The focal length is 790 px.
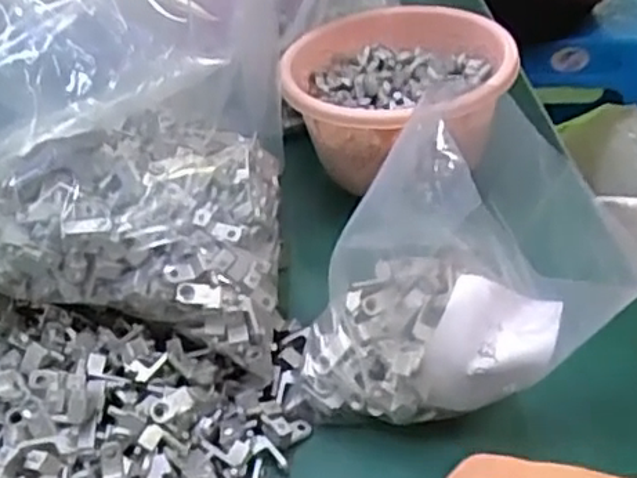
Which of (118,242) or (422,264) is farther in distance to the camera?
(422,264)

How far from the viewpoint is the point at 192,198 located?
406 mm

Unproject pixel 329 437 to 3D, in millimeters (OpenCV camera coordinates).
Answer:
(5, 97, 386)

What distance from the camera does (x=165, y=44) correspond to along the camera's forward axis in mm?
443

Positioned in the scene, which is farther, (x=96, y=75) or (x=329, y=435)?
(x=96, y=75)

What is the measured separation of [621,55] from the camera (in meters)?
1.110

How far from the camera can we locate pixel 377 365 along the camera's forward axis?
0.383 metres

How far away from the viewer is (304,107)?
47.5cm

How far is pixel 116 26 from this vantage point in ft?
1.402

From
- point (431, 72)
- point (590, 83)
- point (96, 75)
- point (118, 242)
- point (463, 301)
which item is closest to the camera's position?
point (463, 301)

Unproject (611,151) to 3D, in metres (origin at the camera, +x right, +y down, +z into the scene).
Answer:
(0.279, -0.084, 0.746)

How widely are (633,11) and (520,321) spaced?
3.008ft

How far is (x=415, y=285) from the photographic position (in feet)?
1.328

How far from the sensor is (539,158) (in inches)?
13.01

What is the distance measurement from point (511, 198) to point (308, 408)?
5.63 inches

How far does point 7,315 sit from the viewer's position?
1.371 feet

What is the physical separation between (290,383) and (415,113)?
0.552 feet

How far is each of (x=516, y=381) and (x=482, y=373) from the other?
0.60 inches

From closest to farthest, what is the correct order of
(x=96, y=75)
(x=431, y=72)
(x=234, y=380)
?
(x=234, y=380) < (x=96, y=75) < (x=431, y=72)

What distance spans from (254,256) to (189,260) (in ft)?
0.130

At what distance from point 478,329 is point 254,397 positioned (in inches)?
4.73

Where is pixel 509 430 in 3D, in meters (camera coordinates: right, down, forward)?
(0.090, 0.090, 0.370)

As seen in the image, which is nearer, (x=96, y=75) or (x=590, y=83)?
(x=96, y=75)
